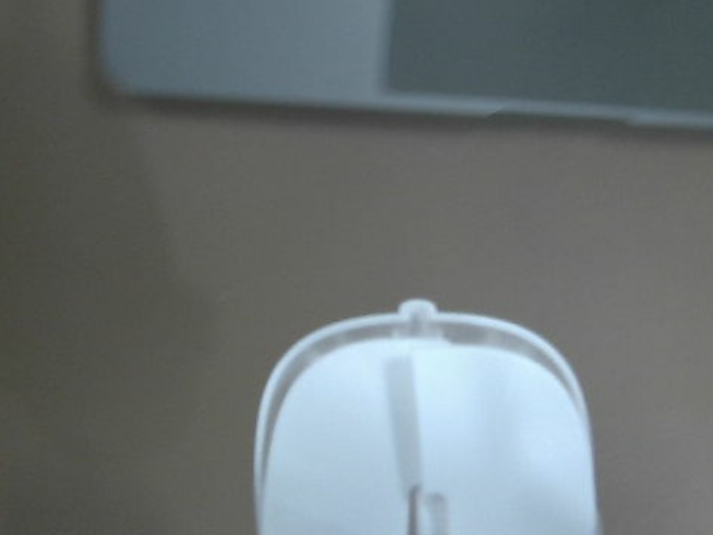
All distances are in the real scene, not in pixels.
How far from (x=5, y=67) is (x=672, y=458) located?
11.51 inches

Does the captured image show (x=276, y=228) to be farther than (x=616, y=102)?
No

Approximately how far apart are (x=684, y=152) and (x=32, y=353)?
0.245 metres

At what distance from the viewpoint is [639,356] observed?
28.6 cm

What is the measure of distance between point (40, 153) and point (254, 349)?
9.2 centimetres

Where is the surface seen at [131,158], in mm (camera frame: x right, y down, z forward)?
(-70, -34, 219)

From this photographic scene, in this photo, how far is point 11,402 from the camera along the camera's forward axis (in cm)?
22.9

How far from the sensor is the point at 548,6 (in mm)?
240

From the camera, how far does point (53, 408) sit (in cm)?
23.3

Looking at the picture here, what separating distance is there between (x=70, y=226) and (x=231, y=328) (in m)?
0.060

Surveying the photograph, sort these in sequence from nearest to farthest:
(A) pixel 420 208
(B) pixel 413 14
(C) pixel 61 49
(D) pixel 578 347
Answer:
(C) pixel 61 49, (B) pixel 413 14, (A) pixel 420 208, (D) pixel 578 347

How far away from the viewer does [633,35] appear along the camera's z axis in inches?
9.90

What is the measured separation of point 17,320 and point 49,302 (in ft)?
0.036

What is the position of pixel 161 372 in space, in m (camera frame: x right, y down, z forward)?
(-0.065, 0.035, 0.235)

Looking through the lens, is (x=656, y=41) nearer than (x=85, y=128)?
No

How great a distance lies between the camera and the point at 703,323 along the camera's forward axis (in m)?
0.292

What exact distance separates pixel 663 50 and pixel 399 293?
0.434ft

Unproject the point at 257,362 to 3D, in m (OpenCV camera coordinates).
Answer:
(-0.035, 0.033, 0.248)

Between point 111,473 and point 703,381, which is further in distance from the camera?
point 703,381

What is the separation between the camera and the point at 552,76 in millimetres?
247

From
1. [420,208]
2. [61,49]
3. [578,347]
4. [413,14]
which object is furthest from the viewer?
[578,347]

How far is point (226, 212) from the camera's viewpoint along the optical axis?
23.0 cm

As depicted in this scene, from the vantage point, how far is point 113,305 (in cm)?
23.0
